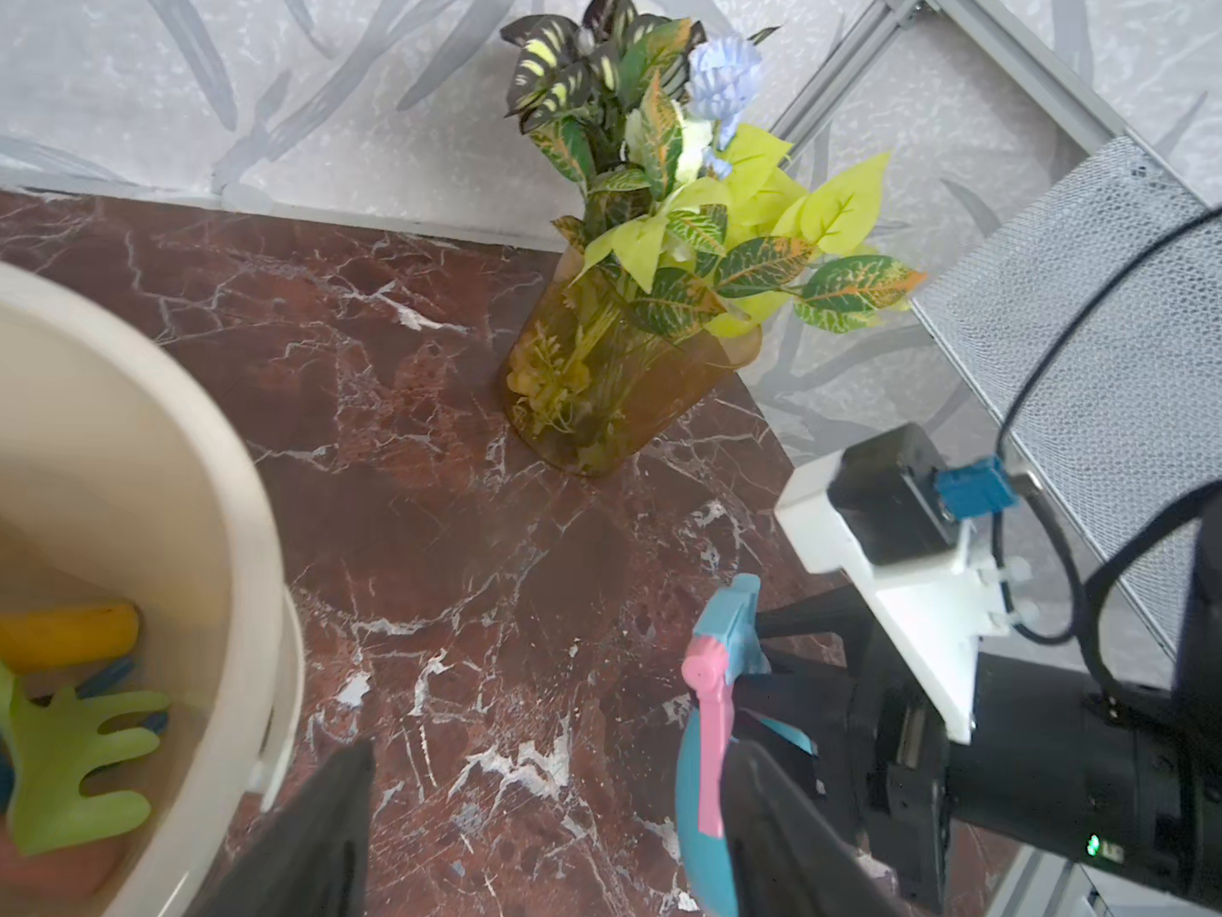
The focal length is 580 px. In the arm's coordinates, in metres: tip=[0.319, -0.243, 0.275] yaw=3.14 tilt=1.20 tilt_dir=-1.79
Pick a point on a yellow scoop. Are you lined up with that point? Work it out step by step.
Yellow scoop: pixel (77, 635)
Where the gripper would land if lowered straight down: (278, 882)
Gap right in the image ~ -0.111 m
Gap up in the image ~ 0.077 m
Image right, in the arm's axes = (cos(yaw), sin(yaw)) = (cos(3.14), sin(3.14)) = (-1.000, 0.002)
Image up, in the arm's axes = (-sin(yaw), cos(yaw)) = (-0.002, -1.000)
Move = gap right * image right + gap up * image up = -0.111 * (-1.000, 0.002) + 0.077 * (-0.002, -1.000) = (0.111, -0.077) m
Target = tip + move = (0.319, -0.243) + (0.111, -0.077) = (0.430, -0.320) m
Length of the move = sqrt(0.111**2 + (-0.077)**2) = 0.135 m
Lined up (within 0.02 m)? 0.135 >= 0.02, so no
